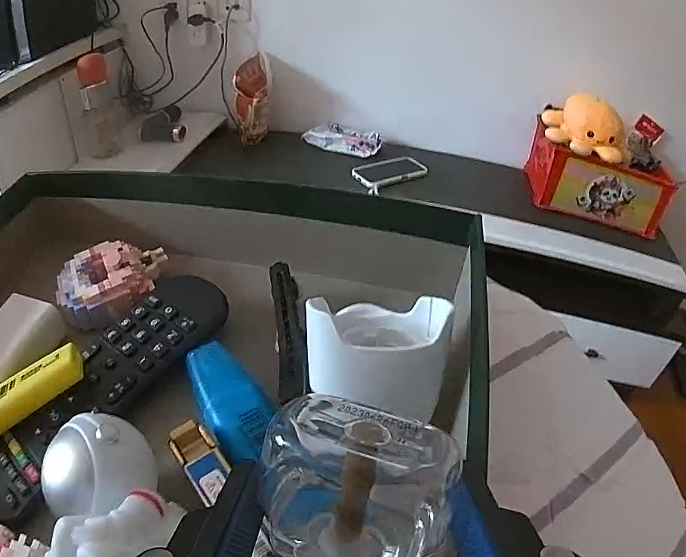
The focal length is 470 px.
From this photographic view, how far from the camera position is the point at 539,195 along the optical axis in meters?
0.968

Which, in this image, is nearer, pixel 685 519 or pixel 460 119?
pixel 685 519

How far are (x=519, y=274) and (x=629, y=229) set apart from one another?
1.026ft

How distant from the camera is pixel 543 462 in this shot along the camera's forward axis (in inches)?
6.84

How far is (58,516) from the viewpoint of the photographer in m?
0.121

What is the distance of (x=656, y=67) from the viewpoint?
0.873 meters

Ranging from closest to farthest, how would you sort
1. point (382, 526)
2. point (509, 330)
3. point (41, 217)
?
point (382, 526)
point (509, 330)
point (41, 217)

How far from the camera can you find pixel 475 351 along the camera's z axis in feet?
0.527

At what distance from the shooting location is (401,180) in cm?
99.5

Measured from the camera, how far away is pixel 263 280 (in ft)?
0.819

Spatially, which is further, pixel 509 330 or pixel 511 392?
pixel 509 330

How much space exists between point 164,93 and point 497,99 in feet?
2.816

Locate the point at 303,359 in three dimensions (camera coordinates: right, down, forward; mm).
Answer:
(-16, 32, 185)

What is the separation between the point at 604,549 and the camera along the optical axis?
142 mm

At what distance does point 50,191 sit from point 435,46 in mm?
973

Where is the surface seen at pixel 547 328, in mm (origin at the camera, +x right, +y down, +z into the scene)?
(113, 25, 240)

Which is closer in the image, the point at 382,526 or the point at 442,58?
the point at 382,526

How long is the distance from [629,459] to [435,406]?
10.3 centimetres

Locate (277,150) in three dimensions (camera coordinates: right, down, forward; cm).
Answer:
(-15.5, -30.9, 108.1)

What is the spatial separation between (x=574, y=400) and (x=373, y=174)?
0.850 meters

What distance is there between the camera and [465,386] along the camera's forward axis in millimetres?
159

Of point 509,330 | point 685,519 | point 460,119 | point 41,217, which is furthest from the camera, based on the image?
point 460,119

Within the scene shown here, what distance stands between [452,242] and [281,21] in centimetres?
101.0
